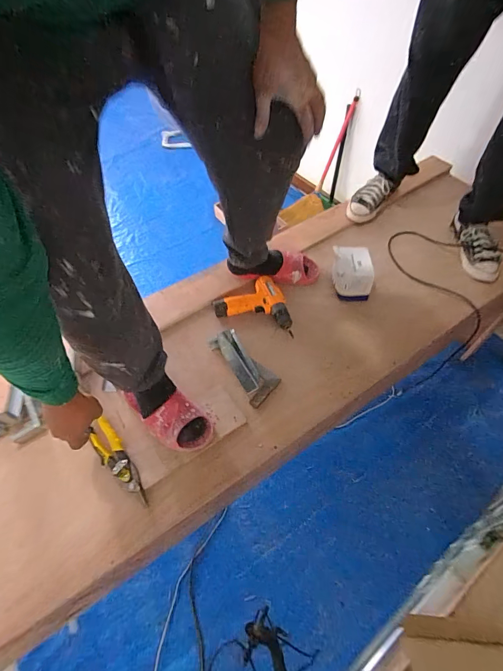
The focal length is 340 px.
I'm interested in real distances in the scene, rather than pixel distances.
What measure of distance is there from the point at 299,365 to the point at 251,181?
18.85 inches

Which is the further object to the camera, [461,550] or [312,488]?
[312,488]

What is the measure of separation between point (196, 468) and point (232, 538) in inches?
29.23

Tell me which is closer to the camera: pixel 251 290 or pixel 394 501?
pixel 251 290

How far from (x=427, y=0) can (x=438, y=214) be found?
32.79 inches

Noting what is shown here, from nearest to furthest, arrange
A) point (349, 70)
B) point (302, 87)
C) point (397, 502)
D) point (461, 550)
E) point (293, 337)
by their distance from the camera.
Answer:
point (461, 550) → point (302, 87) → point (293, 337) → point (397, 502) → point (349, 70)

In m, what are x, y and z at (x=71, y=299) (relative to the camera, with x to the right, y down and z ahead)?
(-0.227, -0.046, 0.435)

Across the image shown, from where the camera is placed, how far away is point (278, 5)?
1.525 ft

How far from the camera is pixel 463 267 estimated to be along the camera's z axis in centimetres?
108.8

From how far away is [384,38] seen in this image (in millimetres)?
1664

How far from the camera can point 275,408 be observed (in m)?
0.86

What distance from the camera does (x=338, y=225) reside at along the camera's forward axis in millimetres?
1214

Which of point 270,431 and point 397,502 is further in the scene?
point 397,502

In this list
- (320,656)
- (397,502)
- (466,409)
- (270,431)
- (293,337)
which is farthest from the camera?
(466,409)

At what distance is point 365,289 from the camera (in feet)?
3.16

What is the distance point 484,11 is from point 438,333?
0.76 metres

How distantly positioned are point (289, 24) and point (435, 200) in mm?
1239

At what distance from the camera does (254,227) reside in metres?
0.85

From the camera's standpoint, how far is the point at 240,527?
1376mm

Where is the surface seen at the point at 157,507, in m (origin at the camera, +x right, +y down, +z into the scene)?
(-0.204, 0.374, 0.746)

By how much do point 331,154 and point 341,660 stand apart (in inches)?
91.85

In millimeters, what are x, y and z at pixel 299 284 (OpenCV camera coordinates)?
(148, -156, 1053)

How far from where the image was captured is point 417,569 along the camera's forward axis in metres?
1.19
